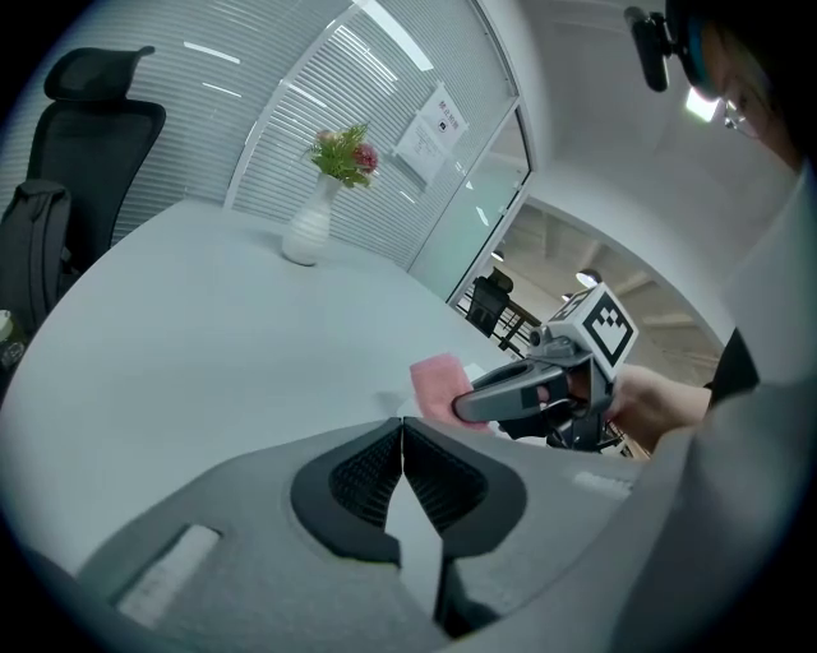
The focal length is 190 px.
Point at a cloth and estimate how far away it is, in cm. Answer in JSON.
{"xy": [442, 385], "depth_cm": 18.1}
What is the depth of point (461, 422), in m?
0.170
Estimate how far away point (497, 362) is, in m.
0.536
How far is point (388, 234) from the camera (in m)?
1.071
